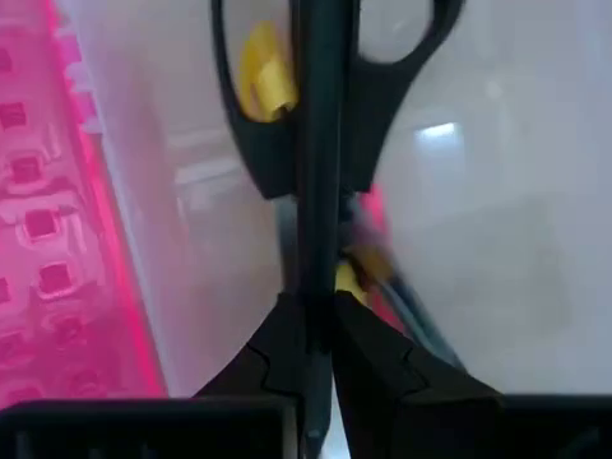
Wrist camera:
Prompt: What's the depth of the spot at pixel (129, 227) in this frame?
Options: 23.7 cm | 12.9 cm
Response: 12.9 cm

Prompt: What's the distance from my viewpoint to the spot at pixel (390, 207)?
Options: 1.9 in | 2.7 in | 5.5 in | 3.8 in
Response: 5.5 in

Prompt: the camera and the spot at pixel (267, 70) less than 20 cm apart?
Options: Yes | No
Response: Yes

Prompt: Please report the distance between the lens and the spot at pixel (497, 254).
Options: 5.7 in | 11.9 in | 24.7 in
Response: 5.7 in

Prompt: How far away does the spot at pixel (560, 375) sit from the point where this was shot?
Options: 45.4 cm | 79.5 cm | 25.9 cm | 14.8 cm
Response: 14.8 cm

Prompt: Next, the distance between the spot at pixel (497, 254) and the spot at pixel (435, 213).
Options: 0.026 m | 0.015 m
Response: 0.026 m

